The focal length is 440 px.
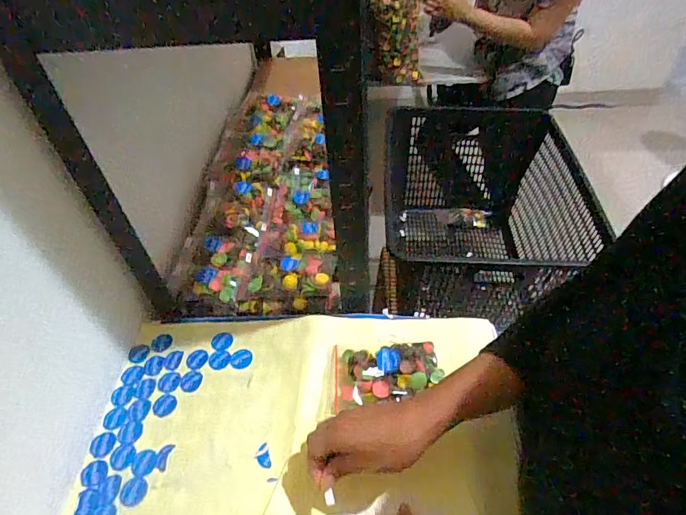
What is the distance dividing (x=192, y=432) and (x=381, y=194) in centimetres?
90.0

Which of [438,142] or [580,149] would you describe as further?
[580,149]

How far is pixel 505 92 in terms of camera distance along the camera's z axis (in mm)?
1240

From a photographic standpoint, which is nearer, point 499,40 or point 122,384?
point 122,384

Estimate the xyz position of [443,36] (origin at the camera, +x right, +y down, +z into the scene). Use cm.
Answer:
(26.9, -59.2, 117.9)

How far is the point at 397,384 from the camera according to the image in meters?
0.498

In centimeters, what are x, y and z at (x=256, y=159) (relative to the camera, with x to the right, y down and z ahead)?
(-16.0, -18.2, 81.4)

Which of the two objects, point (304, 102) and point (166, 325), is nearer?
point (166, 325)

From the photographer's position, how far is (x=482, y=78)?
1.255 meters

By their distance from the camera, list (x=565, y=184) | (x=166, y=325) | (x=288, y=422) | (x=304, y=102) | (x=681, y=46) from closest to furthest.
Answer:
(x=288, y=422) < (x=166, y=325) < (x=304, y=102) < (x=565, y=184) < (x=681, y=46)

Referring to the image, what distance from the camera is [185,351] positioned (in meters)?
0.572

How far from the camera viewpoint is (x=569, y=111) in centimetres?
232.7

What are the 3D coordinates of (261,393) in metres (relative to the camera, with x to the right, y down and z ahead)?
(-0.098, 0.163, 0.526)

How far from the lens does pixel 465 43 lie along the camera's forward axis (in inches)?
46.79

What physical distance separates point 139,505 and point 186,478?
0.051 metres

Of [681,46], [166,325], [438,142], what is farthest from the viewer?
[681,46]

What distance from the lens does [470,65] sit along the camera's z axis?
1.235 metres

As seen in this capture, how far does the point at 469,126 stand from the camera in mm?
1277

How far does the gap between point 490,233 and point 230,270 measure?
0.806 m

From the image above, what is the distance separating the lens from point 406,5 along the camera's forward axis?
1.095 metres

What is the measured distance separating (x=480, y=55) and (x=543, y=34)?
160 mm

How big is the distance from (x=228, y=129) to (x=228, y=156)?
73 millimetres

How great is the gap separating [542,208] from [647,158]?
1.664 metres
